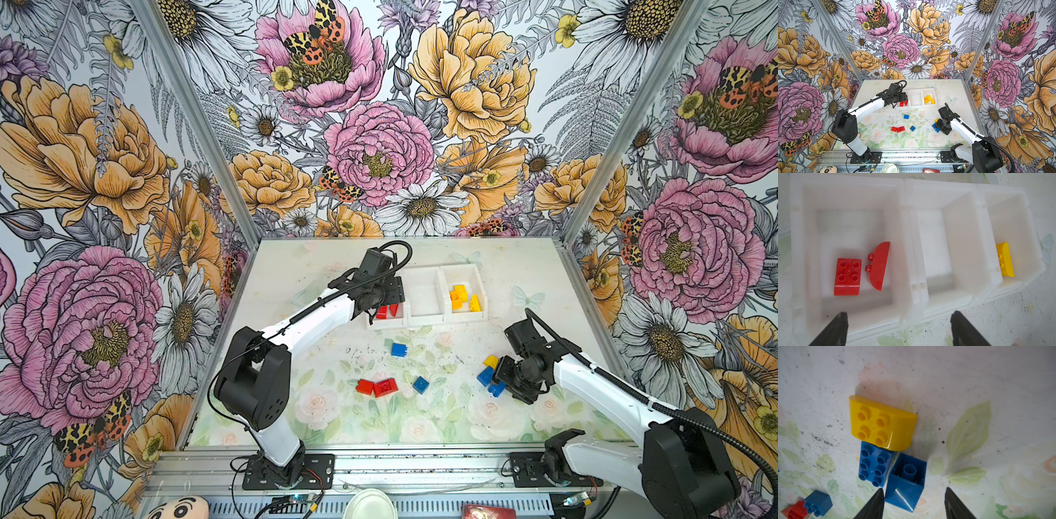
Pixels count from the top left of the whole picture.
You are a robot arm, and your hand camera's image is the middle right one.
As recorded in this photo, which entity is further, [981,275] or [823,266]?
[981,275]

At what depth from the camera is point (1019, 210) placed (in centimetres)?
29.0

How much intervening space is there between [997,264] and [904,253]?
5.45 inches

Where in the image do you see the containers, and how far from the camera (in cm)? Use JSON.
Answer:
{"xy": [940, 183], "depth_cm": 19.6}

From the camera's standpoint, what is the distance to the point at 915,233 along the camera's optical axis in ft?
0.574

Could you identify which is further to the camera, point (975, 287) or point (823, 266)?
point (975, 287)

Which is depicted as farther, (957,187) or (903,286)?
(957,187)

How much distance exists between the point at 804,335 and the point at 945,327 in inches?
8.22

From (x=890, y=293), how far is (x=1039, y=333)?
35.3cm

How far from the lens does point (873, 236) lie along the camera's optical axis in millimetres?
225

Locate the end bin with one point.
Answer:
(845, 179)

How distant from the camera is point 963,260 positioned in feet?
0.846

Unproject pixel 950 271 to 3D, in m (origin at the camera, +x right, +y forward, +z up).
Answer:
(0.058, 0.284, -0.019)

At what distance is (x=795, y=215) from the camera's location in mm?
123

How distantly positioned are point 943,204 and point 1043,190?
383 millimetres

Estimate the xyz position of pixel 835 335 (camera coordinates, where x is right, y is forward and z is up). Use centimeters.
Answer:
(-4.3, 7.9, -3.7)

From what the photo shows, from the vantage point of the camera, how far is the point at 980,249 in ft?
0.740

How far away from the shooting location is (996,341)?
321 mm

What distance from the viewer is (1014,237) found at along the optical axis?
31.1 cm
